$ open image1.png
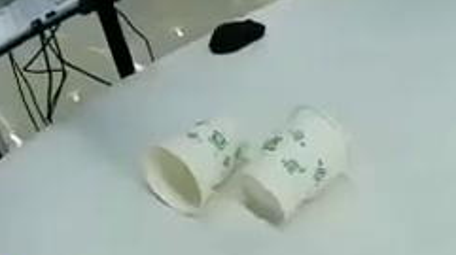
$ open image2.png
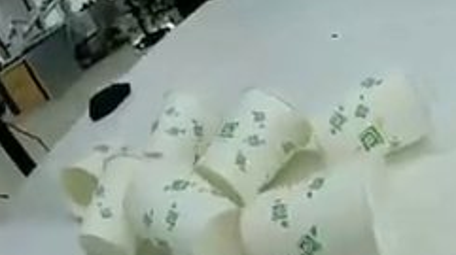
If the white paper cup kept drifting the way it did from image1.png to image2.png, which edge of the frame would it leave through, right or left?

right

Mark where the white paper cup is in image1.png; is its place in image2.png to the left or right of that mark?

right

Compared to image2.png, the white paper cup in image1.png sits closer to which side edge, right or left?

left

